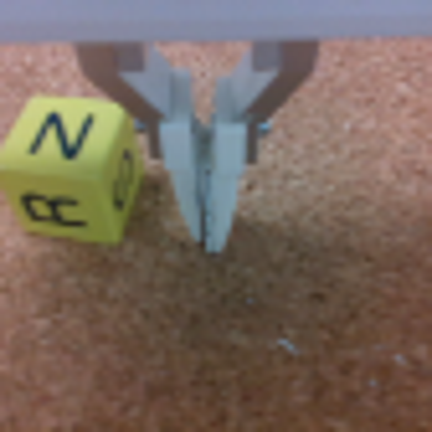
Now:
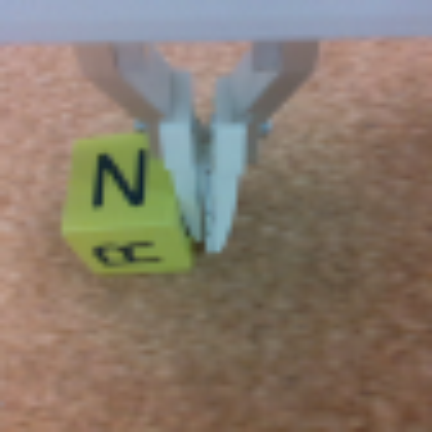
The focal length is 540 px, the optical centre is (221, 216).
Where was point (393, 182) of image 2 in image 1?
out of view
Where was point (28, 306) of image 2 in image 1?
out of view
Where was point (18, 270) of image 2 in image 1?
out of view
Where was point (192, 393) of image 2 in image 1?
out of view
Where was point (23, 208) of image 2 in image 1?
out of view
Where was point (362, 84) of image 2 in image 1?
out of view
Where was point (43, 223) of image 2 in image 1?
out of view
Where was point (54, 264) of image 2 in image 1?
out of view
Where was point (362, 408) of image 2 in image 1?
out of view
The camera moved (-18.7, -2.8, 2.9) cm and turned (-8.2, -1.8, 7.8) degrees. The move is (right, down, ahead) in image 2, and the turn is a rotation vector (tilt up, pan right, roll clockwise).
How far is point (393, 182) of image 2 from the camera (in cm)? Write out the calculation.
Same point in image 1: out of view, so can't triangulate
Depth ≈ 18.9 cm
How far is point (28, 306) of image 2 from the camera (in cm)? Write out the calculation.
Same point in image 1: out of view, so can't triangulate
Depth ≈ 18.4 cm
